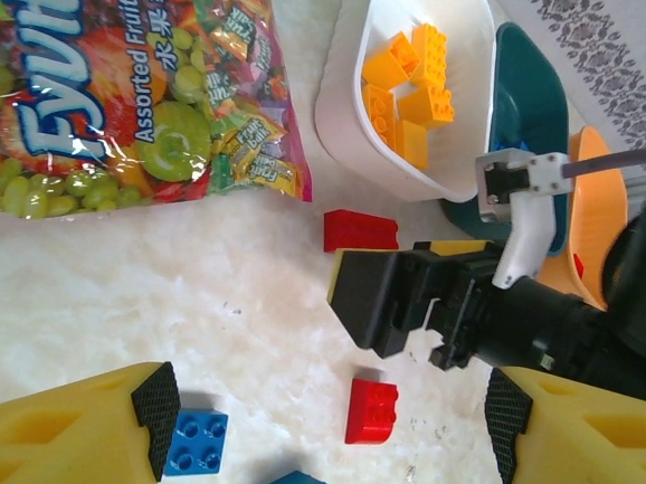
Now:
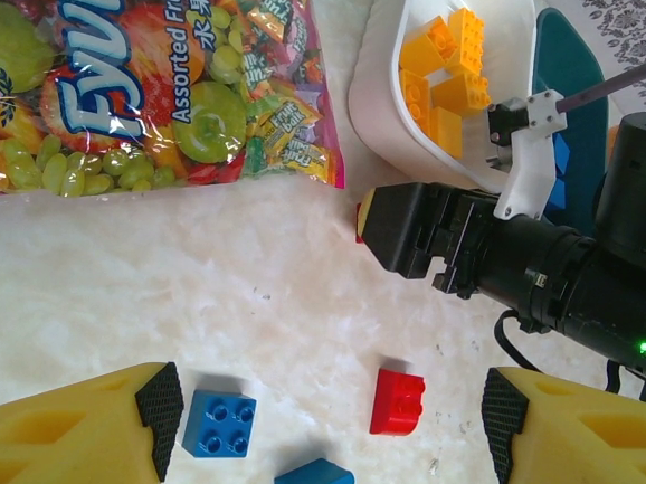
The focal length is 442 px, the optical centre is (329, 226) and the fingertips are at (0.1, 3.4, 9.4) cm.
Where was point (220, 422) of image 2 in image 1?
[191, 439]
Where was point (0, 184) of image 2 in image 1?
out of view
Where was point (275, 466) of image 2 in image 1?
[250, 481]
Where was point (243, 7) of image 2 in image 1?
[205, 27]
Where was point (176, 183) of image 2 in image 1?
[141, 202]
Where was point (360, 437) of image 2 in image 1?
[335, 448]
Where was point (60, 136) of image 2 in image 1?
[21, 159]
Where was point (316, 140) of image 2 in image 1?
[283, 155]
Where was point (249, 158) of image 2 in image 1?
[215, 174]
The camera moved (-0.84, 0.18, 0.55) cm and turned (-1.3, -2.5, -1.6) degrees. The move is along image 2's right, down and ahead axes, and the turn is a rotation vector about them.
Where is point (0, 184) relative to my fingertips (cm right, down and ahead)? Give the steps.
Same point in image 1: out of view, so can't triangulate
Depth ≈ 18.2 cm
Right of the camera ≈ -13.8 cm
Down from the camera ≈ -1.7 cm
From the fingertips = (right, down, depth) − fingertips = (-13.8, -1.7, 18.2) − (0.1, 3.4, 9.4) = (-13.9, -5.1, 8.8) cm
If I closed now, would that point be between the fingertips? no
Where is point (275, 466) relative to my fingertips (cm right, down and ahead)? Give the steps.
Same point in image 1: (250, 481)
Lens distortion: small, but the point shifts too little to triangulate reliably
Depth ≈ 27.8 cm
Right of the camera ≈ -3.4 cm
Down from the camera ≈ 15.3 cm
From the fingertips = (right, down, depth) − fingertips = (-3.4, 15.3, 27.8) − (0.1, 3.4, 9.4) = (-3.5, 11.9, 18.4) cm
If I closed now, would that point be between the fingertips? no
